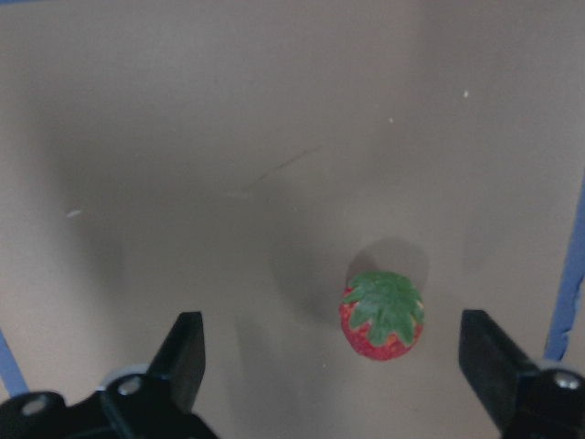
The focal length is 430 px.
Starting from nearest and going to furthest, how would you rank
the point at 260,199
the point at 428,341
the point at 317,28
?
1. the point at 317,28
2. the point at 260,199
3. the point at 428,341

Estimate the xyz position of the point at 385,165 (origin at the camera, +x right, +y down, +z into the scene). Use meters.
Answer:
(0.030, -0.018, 0.149)

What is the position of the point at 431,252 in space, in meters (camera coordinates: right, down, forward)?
(0.051, 0.013, 0.165)

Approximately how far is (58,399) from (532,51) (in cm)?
16.4

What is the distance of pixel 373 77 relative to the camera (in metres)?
0.137

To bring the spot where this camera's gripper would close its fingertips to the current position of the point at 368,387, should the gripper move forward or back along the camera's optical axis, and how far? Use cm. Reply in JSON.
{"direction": "forward", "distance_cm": 3.5}

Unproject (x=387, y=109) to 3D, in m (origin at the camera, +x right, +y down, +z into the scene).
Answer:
(0.029, -0.036, 0.141)

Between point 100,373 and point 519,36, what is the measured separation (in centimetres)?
20.6

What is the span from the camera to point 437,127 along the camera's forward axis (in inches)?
5.67

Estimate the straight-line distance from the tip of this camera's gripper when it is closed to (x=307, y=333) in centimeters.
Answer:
2.4

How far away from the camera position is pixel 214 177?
0.489 feet

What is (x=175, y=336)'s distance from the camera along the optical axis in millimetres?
126

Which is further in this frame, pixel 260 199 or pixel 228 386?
pixel 228 386

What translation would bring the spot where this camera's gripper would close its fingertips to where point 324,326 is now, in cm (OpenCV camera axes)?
(-0.1, 0.6, 1.9)

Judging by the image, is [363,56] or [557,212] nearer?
[363,56]

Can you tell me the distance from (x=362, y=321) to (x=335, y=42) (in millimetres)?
92

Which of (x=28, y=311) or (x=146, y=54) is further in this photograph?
(x=28, y=311)

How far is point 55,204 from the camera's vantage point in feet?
0.498

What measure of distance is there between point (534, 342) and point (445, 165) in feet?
0.314

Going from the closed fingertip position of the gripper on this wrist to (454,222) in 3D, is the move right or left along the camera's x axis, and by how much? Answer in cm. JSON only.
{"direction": "right", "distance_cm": 4.6}

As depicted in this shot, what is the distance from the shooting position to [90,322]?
0.571 ft

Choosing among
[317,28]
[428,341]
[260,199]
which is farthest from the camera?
[428,341]

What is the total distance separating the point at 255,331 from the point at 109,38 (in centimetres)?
11.9

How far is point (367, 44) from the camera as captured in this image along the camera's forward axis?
132mm

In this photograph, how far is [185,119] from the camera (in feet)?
0.461

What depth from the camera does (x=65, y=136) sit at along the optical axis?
14.2 centimetres
